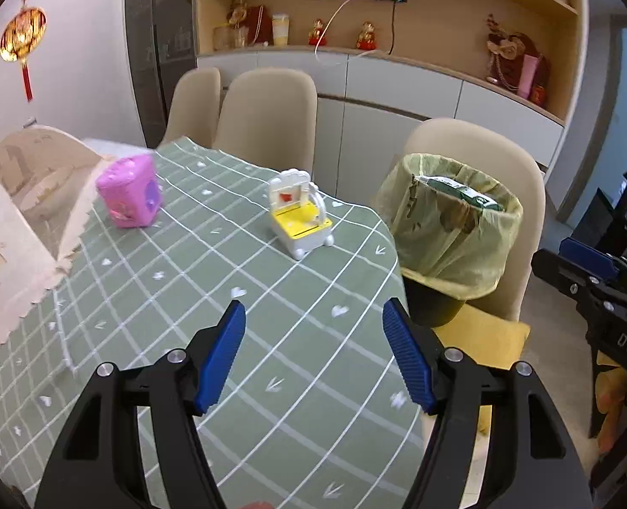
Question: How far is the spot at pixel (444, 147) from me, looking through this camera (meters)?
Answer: I'd estimate 0.434m.

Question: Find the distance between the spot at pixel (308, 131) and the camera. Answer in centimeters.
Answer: Somewhere near 80.9cm.

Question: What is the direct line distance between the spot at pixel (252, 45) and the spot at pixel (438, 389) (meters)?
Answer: Somewhere around 1.495m.

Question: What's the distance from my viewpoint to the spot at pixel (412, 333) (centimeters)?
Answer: The camera is 8.9cm from the spot at pixel (412, 333).

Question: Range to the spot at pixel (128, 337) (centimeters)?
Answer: Roughly 22.5cm from the viewpoint.

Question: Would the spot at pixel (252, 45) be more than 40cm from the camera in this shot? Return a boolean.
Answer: true

